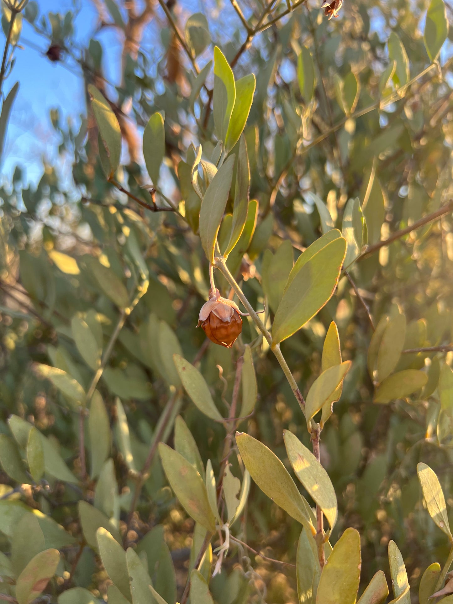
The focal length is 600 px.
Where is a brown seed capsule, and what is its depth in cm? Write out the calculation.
Pixel: (220, 319)
Edges: (211, 290), (229, 347)
Size in pixels = sqrt((229 - 211)^2 + (347 - 290)^2) = 60 px
True size ≈ 1.7 cm
Distance from the camera = focal length * true size / size in pixels = 600 * 1.7 / 60 = 17.0 cm
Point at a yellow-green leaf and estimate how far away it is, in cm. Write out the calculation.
Pixel: (309, 286)
Edges: (275, 341), (337, 231)
Size in pixels = sqrt((337 - 275)^2 + (341 - 231)^2) = 126 px
True size ≈ 3.4 cm
Distance from the camera = focal length * true size / size in pixels = 600 * 3.4 / 126 = 16.2 cm
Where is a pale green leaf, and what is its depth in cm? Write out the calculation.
Pixel: (240, 197)
Edges: (226, 256), (243, 135)
Size in pixels = sqrt((243 - 226)^2 + (256 - 135)^2) = 122 px
True size ≈ 3.6 cm
Distance from the camera = focal length * true size / size in pixels = 600 * 3.6 / 122 = 17.7 cm
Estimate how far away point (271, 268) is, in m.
0.23
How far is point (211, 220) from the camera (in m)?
0.16
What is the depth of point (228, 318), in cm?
17.1
